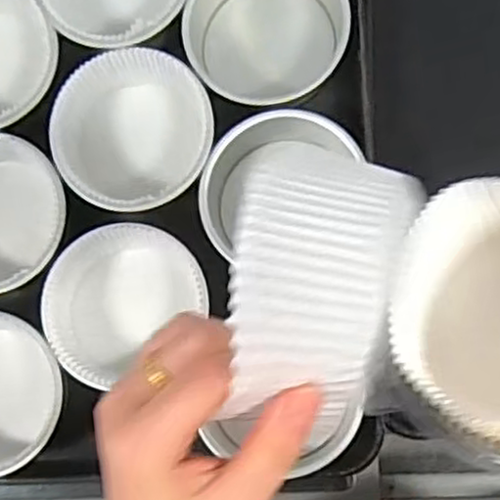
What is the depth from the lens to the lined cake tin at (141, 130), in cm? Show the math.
Opposite edges: (134, 47), (133, 213)
True span across the view ≈ 14.8 cm
Span in pixels = √((134 − 133)² + (213 − 47)²) = 166 px
Focal length ≈ 720 px
Depth = focal length × true span ÷ span in pixels = 720 × 14.8 ÷ 166 = 64.2 cm
